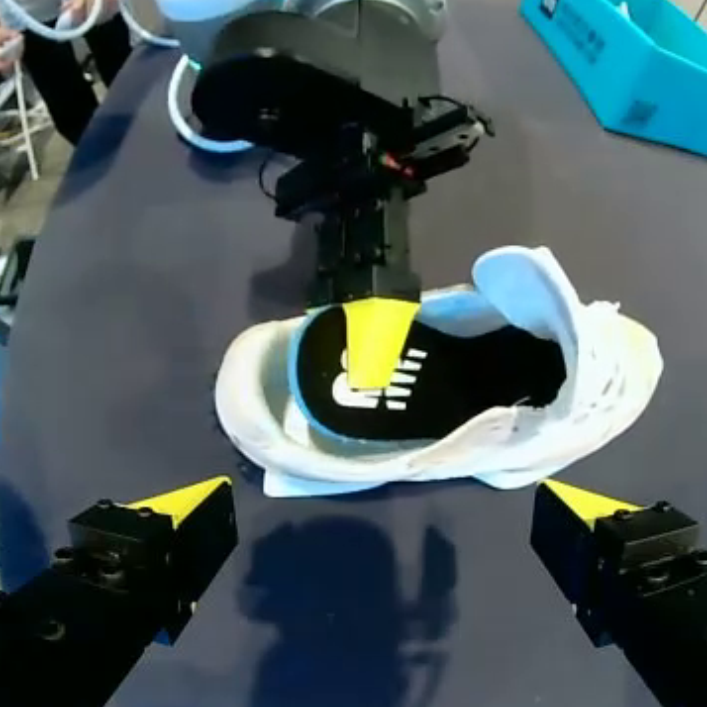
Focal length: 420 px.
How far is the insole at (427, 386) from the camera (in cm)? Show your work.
Real size ≈ 4.9 cm
Opposite edges: (422, 438), (434, 329)
Apparent size = √((434 − 422)² + (438 − 329)²) = 110 px
Distance from the camera = focal length × real size ÷ apparent size = 420 × 4.9 ÷ 110 = 18.7 cm
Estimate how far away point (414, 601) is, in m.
0.226
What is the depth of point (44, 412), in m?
0.243
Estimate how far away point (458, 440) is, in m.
0.168
